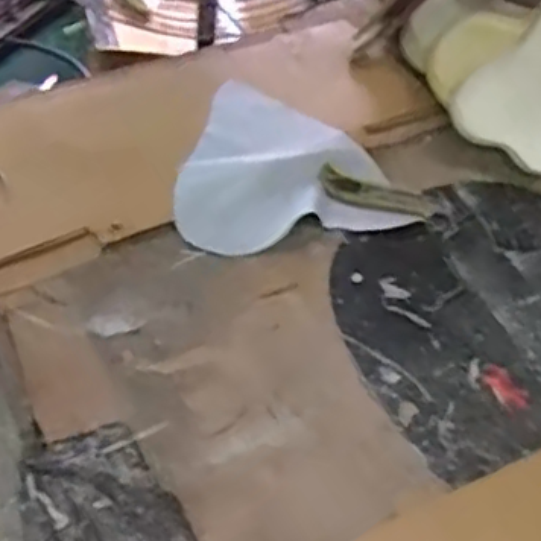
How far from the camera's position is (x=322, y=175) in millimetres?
1022

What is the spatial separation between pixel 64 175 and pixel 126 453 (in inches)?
14.59

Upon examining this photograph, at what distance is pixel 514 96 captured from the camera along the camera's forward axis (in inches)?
41.06

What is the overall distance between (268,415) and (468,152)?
455 millimetres

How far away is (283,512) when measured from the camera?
765mm

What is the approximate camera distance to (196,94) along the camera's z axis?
1188mm

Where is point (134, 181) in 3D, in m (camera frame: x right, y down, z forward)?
(-0.167, -0.109, 1.059)

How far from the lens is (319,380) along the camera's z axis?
2.813 ft

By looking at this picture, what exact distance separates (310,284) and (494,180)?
0.30 meters

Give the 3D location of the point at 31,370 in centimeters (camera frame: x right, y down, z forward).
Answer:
(-23.7, 9.8, 86.4)

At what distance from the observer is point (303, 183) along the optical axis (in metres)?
1.01

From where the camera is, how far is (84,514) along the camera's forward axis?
77.3 cm

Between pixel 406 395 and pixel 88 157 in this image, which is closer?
pixel 406 395

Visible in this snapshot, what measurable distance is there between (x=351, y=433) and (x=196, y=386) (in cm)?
15.5

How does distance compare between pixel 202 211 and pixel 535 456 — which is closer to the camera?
pixel 535 456

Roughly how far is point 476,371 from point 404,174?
1.030ft

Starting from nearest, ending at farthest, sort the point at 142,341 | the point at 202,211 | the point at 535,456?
the point at 535,456, the point at 142,341, the point at 202,211

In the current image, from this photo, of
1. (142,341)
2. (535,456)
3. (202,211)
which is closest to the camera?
(535,456)

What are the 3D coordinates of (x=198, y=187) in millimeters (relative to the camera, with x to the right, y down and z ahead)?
(-84, -96, 1002)

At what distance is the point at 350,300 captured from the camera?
93.1cm

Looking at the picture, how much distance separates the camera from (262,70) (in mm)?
1203

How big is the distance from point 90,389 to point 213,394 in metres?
0.12

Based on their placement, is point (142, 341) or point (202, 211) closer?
point (142, 341)
